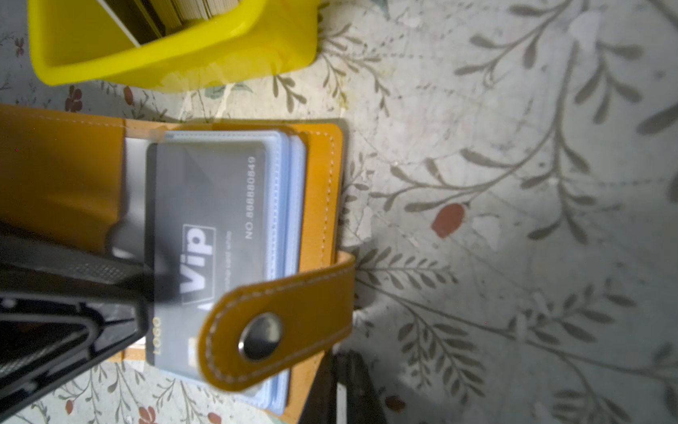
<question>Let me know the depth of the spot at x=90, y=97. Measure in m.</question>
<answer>Around 0.149 meters.</answer>
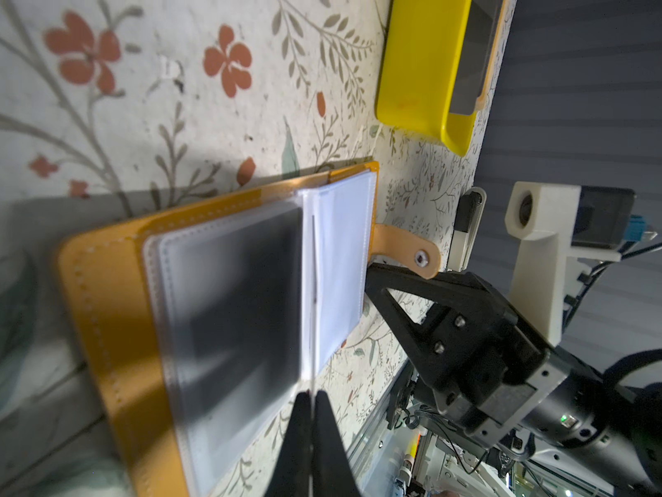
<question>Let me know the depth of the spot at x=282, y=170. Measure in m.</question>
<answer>Around 0.109 meters.</answer>
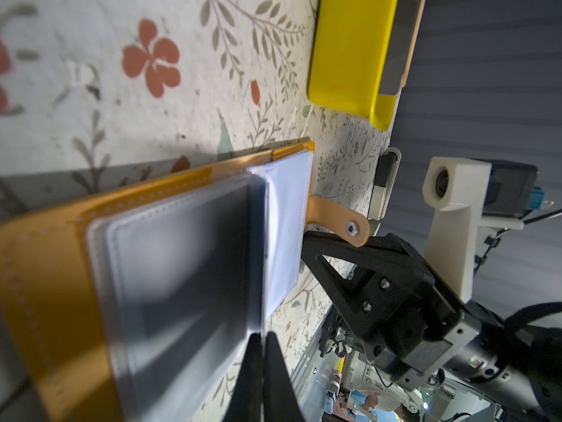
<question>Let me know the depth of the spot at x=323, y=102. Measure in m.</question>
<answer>Around 0.144 meters.</answer>
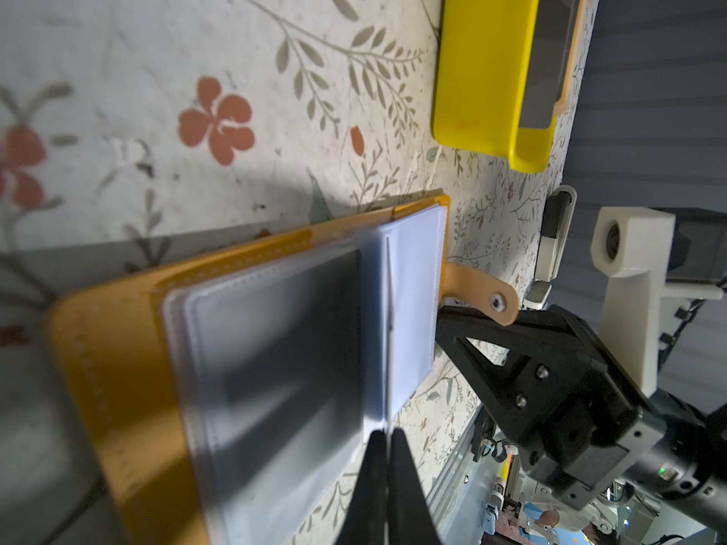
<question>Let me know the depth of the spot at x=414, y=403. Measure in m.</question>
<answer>Around 0.203 meters.</answer>
